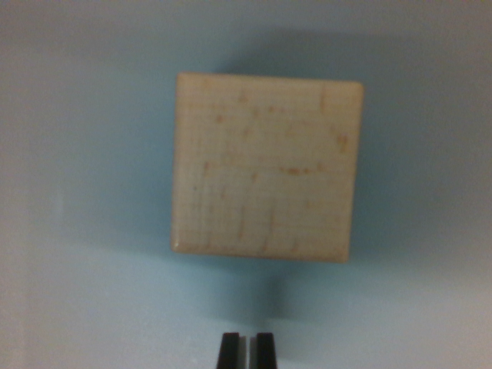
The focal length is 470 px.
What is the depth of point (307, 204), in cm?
11.4
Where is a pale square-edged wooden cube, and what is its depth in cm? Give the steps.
Location: (265, 145)
Opposite edges: (173, 162), (355, 172)
Span in the image = √((355 - 173)² + (172 - 162)²) = 182 px
True span ≈ 4.4 cm
Distance from the camera = focal length · true span / span in the image = 470 · 4.4 / 182 = 11.4 cm
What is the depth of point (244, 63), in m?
0.152
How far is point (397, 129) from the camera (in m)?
0.154
